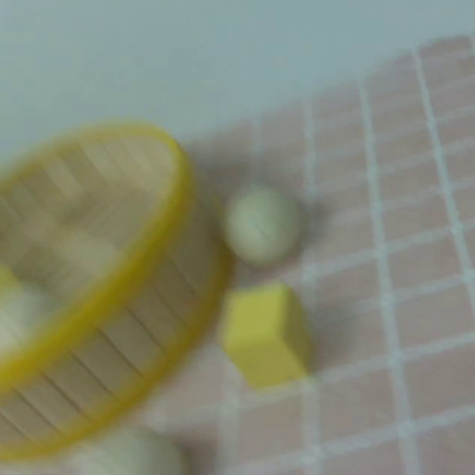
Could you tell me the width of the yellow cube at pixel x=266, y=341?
4.8 cm
